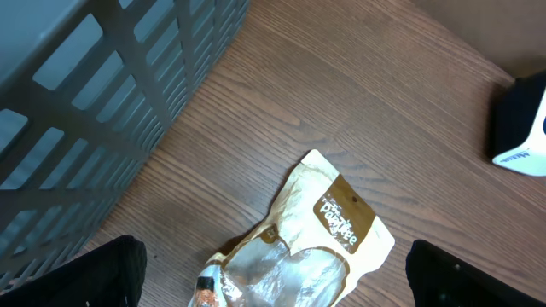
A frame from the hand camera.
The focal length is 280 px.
the beige snack pouch at x=321, y=241 forward offset from the jaw tips along the approach axis: 0.15 m
hand lateral shift for the beige snack pouch at x=321, y=241: 0.05 m right
